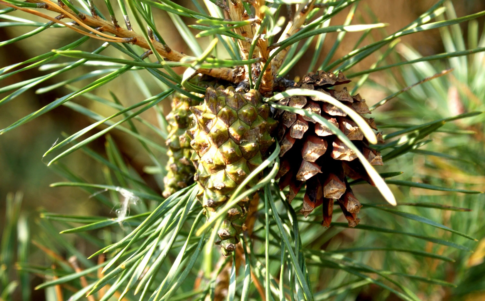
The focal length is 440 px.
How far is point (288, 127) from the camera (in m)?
0.130
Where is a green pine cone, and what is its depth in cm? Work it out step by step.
Position in the image: (229, 153)
Edge pixels: (222, 252), (234, 88)
Size in the image = sqrt((234 - 222)^2 + (252 - 88)^2) = 164 px
Physical size: about 4.6 cm
Distance = focal length * physical size / size in the image = 440 * 4.6 / 164 = 12.3 cm
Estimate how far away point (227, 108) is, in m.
0.124
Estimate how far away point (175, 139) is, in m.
0.155
